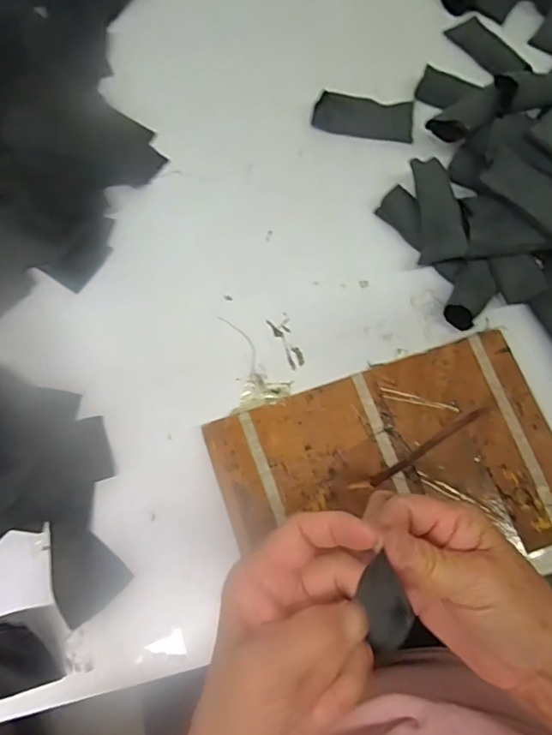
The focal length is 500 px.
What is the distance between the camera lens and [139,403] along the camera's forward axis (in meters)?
0.43

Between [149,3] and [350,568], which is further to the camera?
[149,3]

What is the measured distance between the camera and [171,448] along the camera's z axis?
0.42m

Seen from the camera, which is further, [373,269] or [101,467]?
[373,269]

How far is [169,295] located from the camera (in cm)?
47.0

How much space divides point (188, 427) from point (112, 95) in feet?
1.18

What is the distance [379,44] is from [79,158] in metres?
0.34

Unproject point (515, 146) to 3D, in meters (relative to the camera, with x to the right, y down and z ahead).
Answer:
(0.206, -0.190, 0.432)

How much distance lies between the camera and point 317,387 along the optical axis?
0.43 metres

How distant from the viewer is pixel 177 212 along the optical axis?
19.49 inches

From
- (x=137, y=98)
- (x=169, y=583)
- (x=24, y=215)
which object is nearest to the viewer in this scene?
(x=169, y=583)

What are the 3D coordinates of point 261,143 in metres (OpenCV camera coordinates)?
(-0.015, -0.234, 0.527)

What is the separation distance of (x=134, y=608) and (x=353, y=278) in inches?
13.23

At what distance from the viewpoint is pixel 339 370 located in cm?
44.5

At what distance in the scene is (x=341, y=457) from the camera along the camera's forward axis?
0.41 metres

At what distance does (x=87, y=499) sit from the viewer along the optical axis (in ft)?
1.34

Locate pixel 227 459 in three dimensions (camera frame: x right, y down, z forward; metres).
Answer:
(-0.039, 0.075, 0.408)

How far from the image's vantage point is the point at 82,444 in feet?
1.37

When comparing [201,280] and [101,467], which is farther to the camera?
[201,280]

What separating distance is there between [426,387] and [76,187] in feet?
1.21

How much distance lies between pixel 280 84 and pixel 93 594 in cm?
53.4

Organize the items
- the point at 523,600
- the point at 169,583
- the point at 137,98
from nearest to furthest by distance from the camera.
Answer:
the point at 523,600
the point at 169,583
the point at 137,98

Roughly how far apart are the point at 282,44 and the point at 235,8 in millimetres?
74
